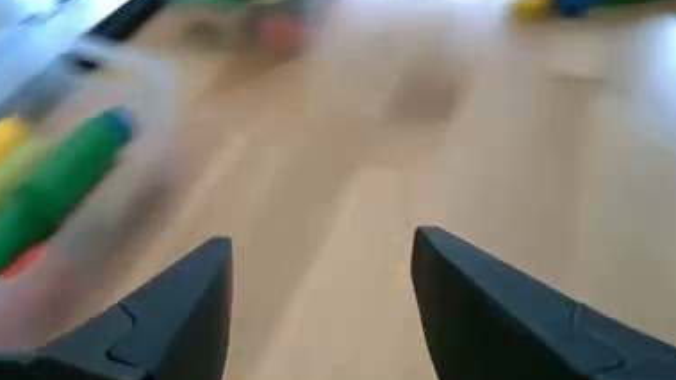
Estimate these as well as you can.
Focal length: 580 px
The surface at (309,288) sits 34.0 centimeters from the camera.
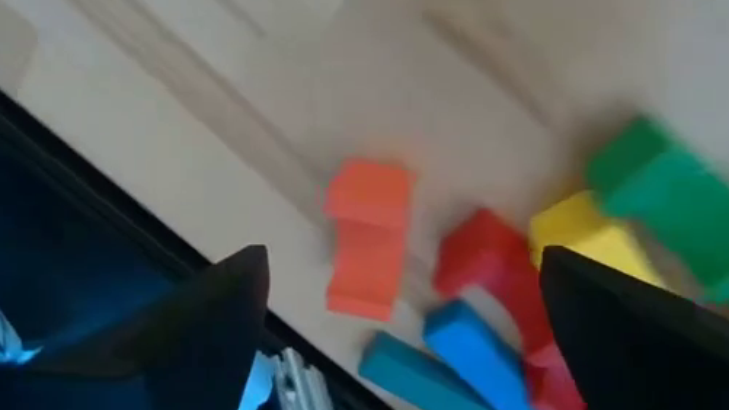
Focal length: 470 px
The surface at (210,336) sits 7.1 centimeters from the camera.
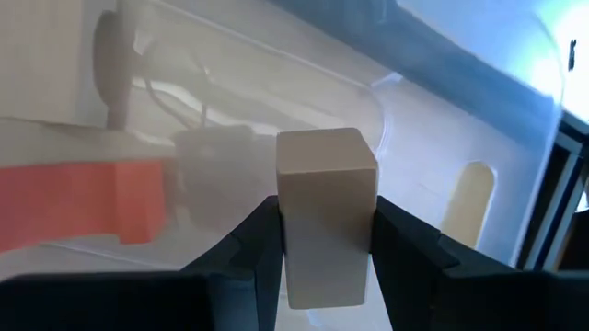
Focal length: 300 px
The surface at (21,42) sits 9.9 centimeters from the camera.
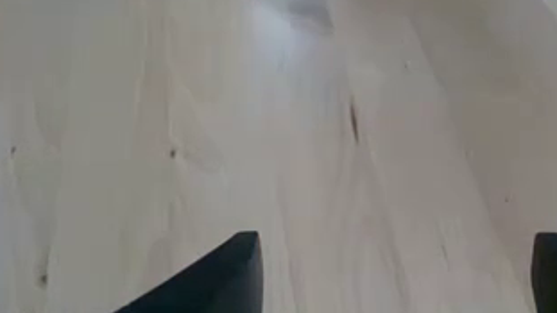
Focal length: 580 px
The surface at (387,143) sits 28.1 centimeters from the camera.
